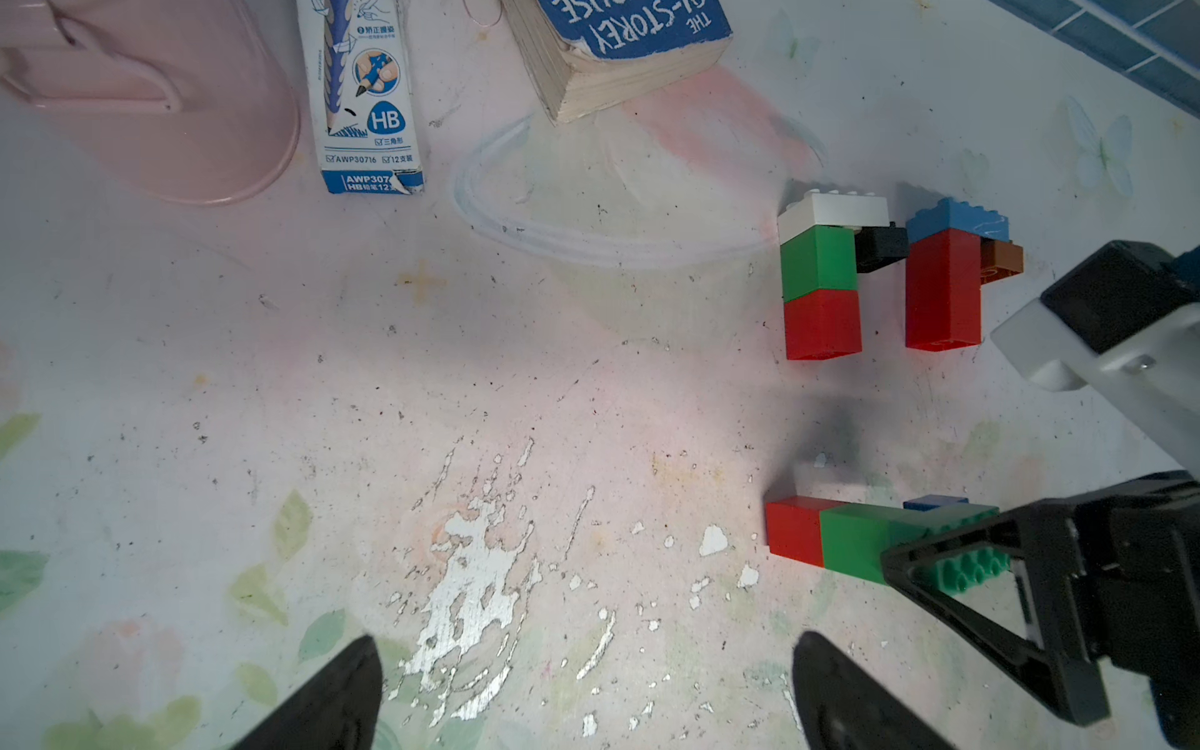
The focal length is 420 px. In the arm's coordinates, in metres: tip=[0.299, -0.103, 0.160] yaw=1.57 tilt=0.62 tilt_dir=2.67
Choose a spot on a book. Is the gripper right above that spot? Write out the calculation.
Book: pixel (602, 50)
Where the gripper would land: (505, 516)
Offset right in the image: about 0.043 m
Offset up in the image: about 0.236 m
Image right, in the arm's axes = (cos(yaw), sin(yaw)) = (cos(1.57), sin(1.57)) = (0.001, 1.000)
Image up, in the arm's axes = (-sin(yaw), cos(yaw)) = (-1.000, 0.001)
Move = offset right * image right + offset up * image up = 0.043 * (0.001, 1.000) + 0.236 * (-1.000, 0.001) = (-0.236, 0.043) m
Target = tip + move = (0.299, -0.103) + (-0.236, 0.043) = (0.063, -0.060) m
Distance to move = sqrt((-0.236)^2 + 0.043^2) = 0.240 m
Lined up (within 0.02 m)? 0.240 >= 0.02, so no
